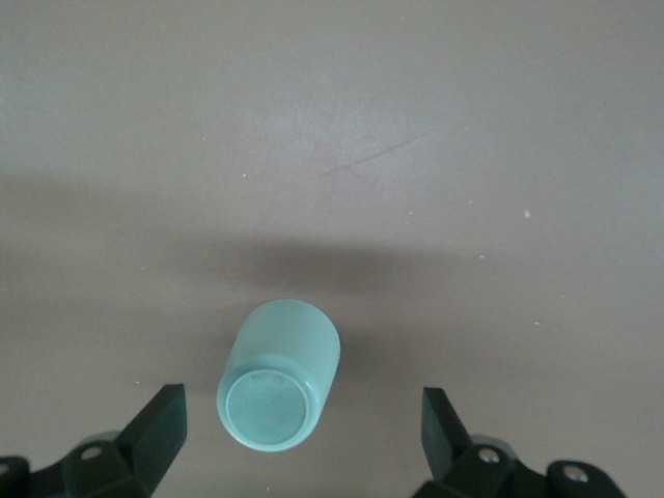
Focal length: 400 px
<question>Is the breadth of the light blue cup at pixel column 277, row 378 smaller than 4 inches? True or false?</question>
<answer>True.</answer>
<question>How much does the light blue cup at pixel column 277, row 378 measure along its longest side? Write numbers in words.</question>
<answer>Four inches.</answer>
